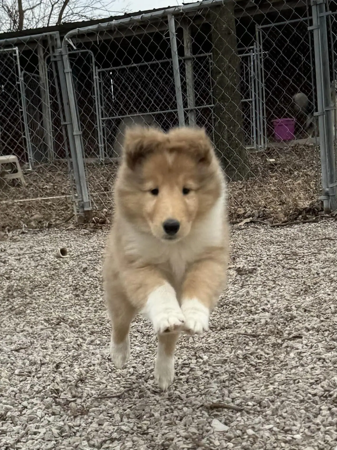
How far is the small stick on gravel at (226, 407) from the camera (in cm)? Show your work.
Endpoints: (201, 405), (244, 408)
Actual size ~ 19.9 cm
Size in the image = sqrt((244 - 201)**2 + (408 - 405)**2) = 43 px
Focal length ~ 480 px
Distance = focal length * actual size / size in the image = 480 * 19.9 / 43 = 222.1 cm
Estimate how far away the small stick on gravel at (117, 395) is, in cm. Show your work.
Endpoints: (94, 399), (133, 387)
Actual size ~ 20.8 cm
Size in the image = sqrt((133 - 94)**2 + (399 - 387)**2) = 41 px
Distance = focal length * actual size / size in the image = 480 * 20.8 / 41 = 243.5 cm
